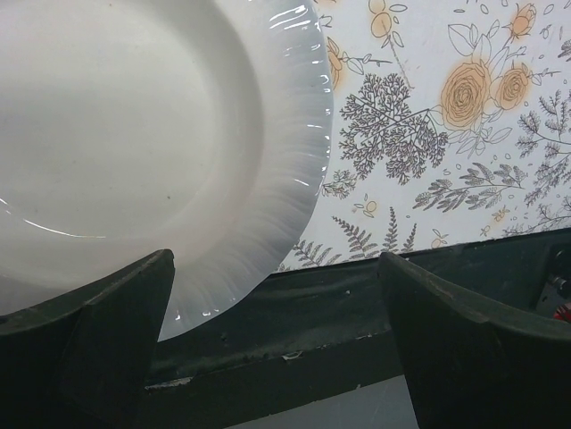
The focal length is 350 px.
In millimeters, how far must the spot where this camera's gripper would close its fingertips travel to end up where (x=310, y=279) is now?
85

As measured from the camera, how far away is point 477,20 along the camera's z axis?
0.200 meters

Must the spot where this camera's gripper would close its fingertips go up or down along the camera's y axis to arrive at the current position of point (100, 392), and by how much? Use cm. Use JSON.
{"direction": "down", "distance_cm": 2.7}

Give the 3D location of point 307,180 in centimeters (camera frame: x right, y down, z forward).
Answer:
(1.3, -1.6, 15.5)

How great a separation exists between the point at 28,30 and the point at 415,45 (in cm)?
18.0

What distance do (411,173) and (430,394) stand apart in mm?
153

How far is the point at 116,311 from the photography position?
98 mm

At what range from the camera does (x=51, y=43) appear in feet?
0.410

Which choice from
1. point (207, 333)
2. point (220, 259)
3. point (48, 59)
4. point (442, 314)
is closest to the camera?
point (442, 314)

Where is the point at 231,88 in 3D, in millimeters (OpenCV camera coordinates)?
(-20, -54, 145)

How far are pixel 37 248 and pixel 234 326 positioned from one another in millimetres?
118

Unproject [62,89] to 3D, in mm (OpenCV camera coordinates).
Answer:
(-82, -49, 131)

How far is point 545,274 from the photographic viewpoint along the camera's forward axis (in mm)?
335

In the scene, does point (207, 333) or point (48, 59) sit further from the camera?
point (207, 333)

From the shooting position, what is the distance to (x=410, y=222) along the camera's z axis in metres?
0.241

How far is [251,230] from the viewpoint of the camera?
160mm

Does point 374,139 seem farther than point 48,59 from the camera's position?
Yes

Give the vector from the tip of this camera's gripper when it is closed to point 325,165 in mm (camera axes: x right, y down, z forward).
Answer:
(22, -41, 5)

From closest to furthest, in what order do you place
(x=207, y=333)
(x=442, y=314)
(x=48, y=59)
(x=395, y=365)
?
1. (x=442, y=314)
2. (x=48, y=59)
3. (x=207, y=333)
4. (x=395, y=365)

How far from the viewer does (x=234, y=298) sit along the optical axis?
163 millimetres

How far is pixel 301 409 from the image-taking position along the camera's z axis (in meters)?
0.272

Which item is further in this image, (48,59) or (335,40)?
(335,40)

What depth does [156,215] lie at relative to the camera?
162 millimetres

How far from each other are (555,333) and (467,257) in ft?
0.790

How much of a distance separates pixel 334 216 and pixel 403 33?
10.7 centimetres

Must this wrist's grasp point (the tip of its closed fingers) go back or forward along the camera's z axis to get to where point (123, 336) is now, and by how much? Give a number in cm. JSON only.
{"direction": "back", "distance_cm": 4.6}

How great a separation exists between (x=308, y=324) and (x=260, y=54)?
176mm
